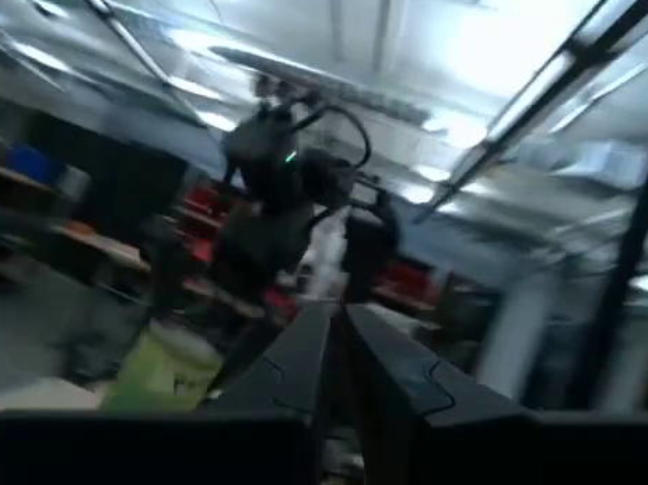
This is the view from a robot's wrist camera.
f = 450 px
**the depth at the spot at 564,60?
[1] 2.55m
[2] 1.35m
[3] 4.83m**
[1]

**Quick one: the spot at 419,144 or the spot at 500,111, which is farther out from the camera?
[1] the spot at 500,111
[2] the spot at 419,144**
[2]

**Which is further into the scene, the spot at 122,140 or the spot at 45,364?
[1] the spot at 122,140
[2] the spot at 45,364**
[1]

**how far away is the spot at 564,60 from the spot at 122,140
[1] 2.33m
[2] 3.71m
[3] 9.47m
[4] 5.93m**
[2]

**What's the range from the camera to the spot at 567,129?
[1] 3.08m
[2] 1.91m**
[1]

**Report the depth value at the spot at 416,141.
[1] 14.99m
[2] 7.47m
[3] 3.72m**
[3]

